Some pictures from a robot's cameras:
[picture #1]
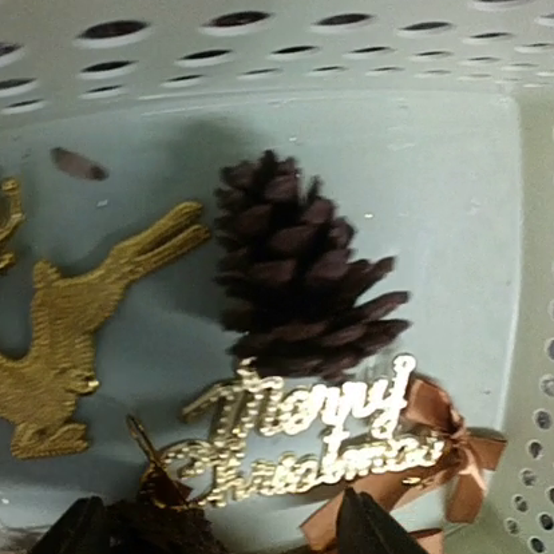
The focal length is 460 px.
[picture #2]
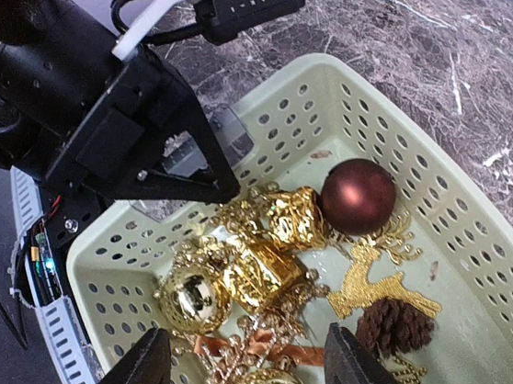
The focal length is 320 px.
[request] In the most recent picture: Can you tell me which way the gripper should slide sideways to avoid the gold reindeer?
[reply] left
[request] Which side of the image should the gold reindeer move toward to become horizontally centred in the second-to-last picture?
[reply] right
